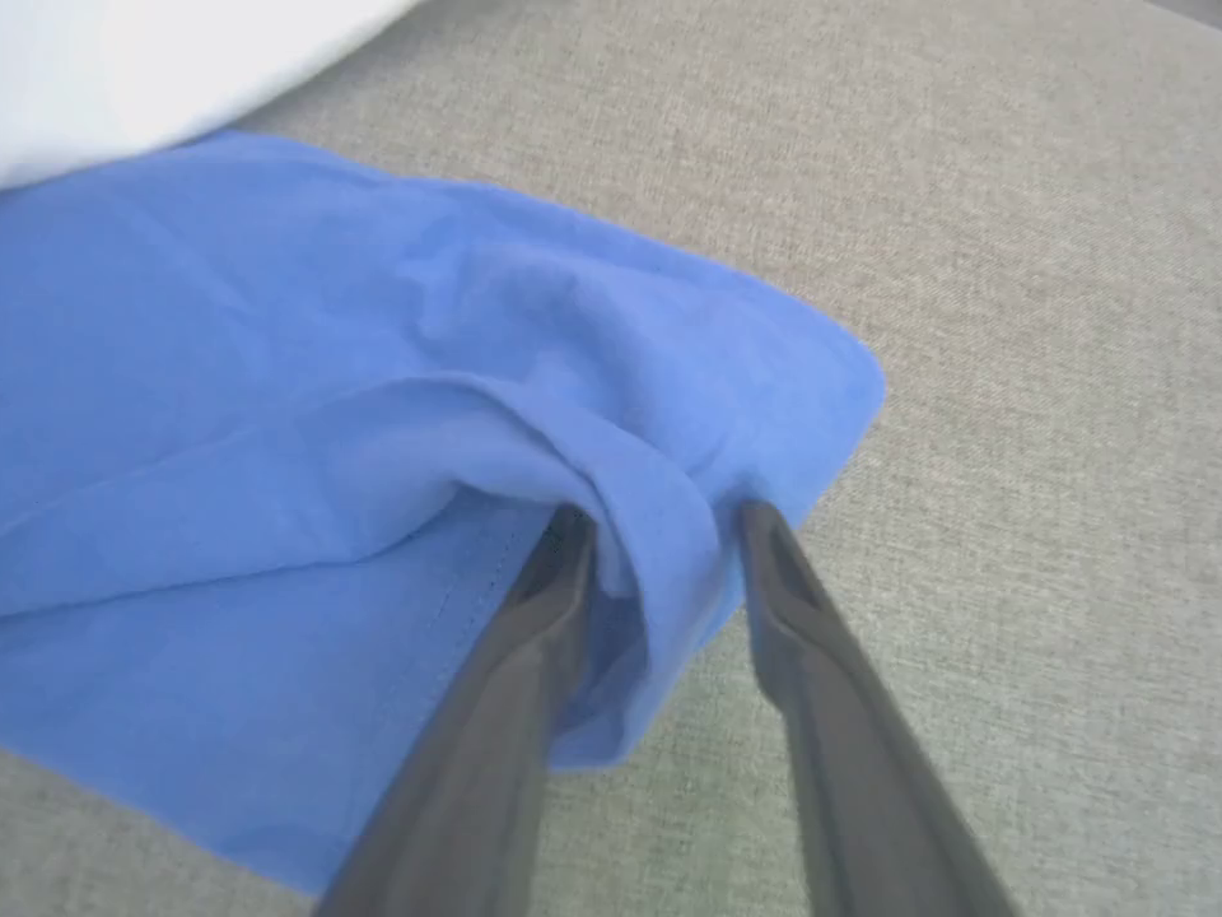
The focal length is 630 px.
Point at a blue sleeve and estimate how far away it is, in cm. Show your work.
Position in the image: (276, 382)
Opposite edges: (123, 801), (433, 180)
Apparent span = √((433 - 123)² + (801 - 180)²) = 694 px
True span ≈ 13.3 cm
Distance = focal length · true span / apparent span = 630 · 13.3 / 694 = 12.1 cm
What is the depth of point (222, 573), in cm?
11.5
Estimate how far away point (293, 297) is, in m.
0.130
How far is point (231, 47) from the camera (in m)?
0.131
